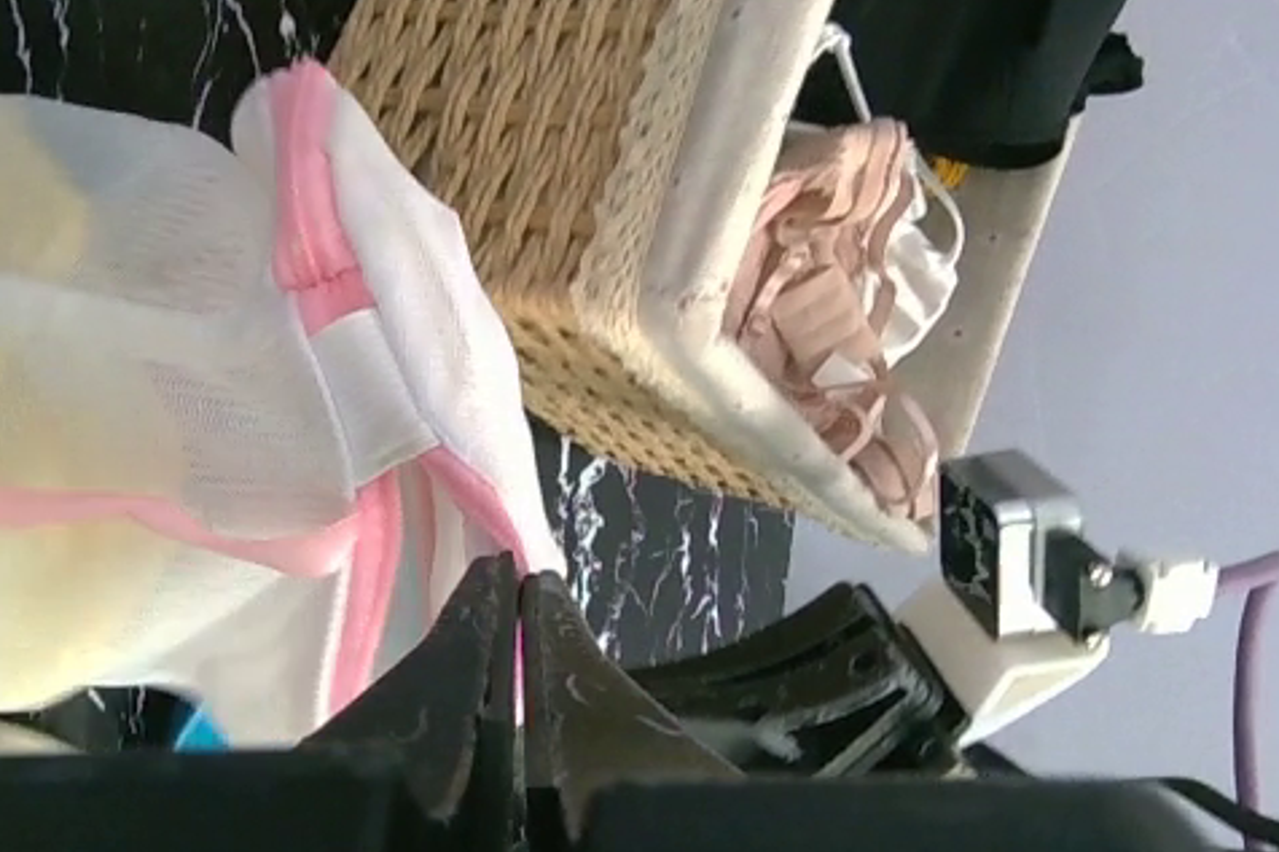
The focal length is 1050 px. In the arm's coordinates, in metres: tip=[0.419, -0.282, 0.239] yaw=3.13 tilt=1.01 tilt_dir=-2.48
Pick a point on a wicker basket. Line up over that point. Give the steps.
Wicker basket: at (584, 28)
Spot straight below the gripper: (307, 501)
Gap right in the picture ≈ 0.160 m
Gap up in the picture ≈ 0.087 m
Picture right, in the arm's axes = (cos(yaw), sin(yaw)) = (cos(3.13), sin(3.13)) = (-1.000, 0.012)
Picture up, in the arm's axes = (-sin(yaw), cos(yaw)) = (-0.012, -1.000)
Move = gap right · picture right + gap up · picture up = 0.160 · (-1.000, 0.012) + 0.087 · (-0.012, -1.000) = (-0.161, -0.085) m
Goal = tip + move = (0.419, -0.282) + (-0.161, -0.085) = (0.258, -0.367) m
Length of the move = √((-0.161)² + (-0.085)²) = 0.182 m
Lined up before the move (within 0.02 m)? 0.182 ≥ 0.02, so no
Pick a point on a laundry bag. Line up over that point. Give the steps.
Laundry bag: at (108, 399)
Spot straight below the gripper: (307, 501)
Gap right in the picture ≈ -0.009 m
Gap up in the picture ≈ 0.012 m
Picture right, in the arm's axes = (cos(yaw), sin(yaw)) = (cos(3.13), sin(3.13)) = (-1.000, 0.012)
Picture up, in the arm's axes = (-sin(yaw), cos(yaw)) = (-0.012, -1.000)
Move = gap right · picture right + gap up · picture up = -0.009 · (-1.000, 0.012) + 0.012 · (-0.012, -1.000) = (0.009, -0.012) m
Goal = tip + move = (0.419, -0.282) + (0.009, -0.012) = (0.428, -0.294) m
Length of the move = √(0.009² + (-0.012)²) = 0.015 m
Lined up before the move (within 0.02 m)? 0.015 < 0.02, so yes
